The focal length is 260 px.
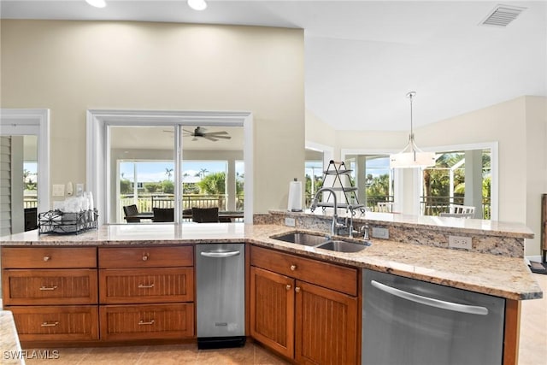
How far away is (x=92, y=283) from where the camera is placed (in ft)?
6.65

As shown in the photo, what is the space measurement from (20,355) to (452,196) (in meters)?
6.87

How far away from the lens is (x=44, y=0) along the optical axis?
246 centimetres

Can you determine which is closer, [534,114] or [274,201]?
[274,201]

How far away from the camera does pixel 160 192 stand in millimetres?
2918

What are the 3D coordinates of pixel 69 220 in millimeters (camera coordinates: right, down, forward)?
(-1751, 323, 2246)

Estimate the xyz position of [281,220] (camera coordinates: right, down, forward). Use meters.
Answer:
(0.09, 0.40, 2.77)

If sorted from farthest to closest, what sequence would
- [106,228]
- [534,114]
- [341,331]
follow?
[534,114] > [106,228] > [341,331]

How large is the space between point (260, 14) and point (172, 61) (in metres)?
1.04

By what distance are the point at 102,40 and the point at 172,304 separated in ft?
8.87

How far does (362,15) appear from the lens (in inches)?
100

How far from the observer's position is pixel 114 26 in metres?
2.73

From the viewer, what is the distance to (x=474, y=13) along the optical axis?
256 cm

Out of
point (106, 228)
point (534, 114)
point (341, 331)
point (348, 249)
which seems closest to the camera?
point (341, 331)

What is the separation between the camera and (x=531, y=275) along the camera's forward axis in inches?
49.5

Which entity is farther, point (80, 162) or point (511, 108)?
point (511, 108)

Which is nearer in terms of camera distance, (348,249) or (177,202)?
(348,249)

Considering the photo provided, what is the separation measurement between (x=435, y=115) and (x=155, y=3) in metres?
5.34

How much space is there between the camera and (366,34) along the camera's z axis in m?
2.84

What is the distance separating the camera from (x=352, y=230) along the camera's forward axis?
2.09 m

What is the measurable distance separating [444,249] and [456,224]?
0.72 feet

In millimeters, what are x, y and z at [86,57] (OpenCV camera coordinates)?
(-1929, -1289, 2701)

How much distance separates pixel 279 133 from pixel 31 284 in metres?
2.48
